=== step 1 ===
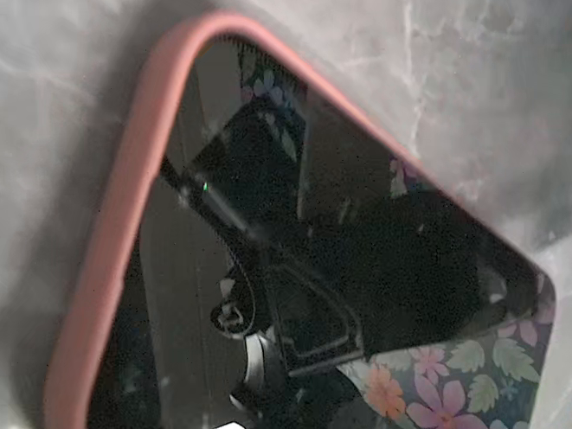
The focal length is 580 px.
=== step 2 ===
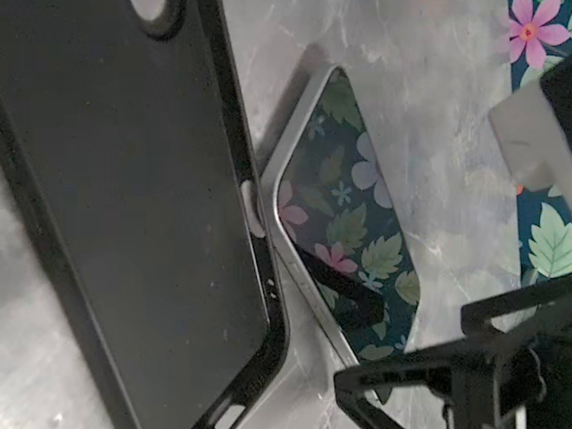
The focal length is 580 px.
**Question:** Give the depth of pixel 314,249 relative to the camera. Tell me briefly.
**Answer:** Somewhere near 23.2 centimetres.

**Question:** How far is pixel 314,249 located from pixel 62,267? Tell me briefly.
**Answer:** Around 11.7 centimetres, point to point.

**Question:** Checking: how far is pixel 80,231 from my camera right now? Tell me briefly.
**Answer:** 13.9 centimetres, roughly.

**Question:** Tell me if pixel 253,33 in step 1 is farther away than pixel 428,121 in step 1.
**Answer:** No.

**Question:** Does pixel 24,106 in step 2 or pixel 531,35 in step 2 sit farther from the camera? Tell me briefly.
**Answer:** Pixel 531,35 in step 2 is deeper.

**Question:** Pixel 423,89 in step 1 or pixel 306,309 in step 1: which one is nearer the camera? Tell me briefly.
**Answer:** Pixel 306,309 in step 1 is closer to the camera.

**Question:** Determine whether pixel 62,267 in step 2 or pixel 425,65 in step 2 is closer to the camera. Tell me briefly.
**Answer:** I'd say pixel 62,267 in step 2.

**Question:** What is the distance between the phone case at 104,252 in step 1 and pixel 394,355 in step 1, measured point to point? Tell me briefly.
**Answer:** Best guess: 7.3 centimetres.

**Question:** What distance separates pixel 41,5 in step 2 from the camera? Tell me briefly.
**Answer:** Maybe 13.1 centimetres.

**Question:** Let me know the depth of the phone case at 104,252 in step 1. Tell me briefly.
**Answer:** Approximately 8.5 centimetres.

